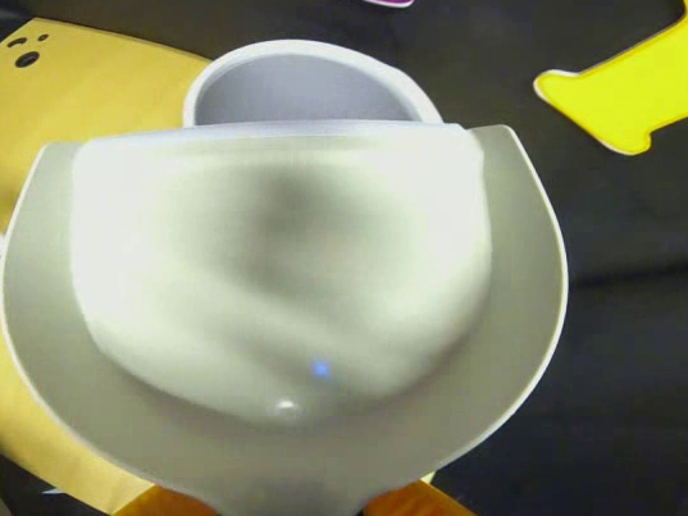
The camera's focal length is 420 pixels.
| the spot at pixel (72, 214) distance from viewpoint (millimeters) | 148 |
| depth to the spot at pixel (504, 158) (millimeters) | 164 |
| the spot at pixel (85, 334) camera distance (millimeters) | 136 |
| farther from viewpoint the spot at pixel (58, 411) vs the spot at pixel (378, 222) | spot at pixel (378, 222) |
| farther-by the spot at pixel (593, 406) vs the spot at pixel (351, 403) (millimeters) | 407 |
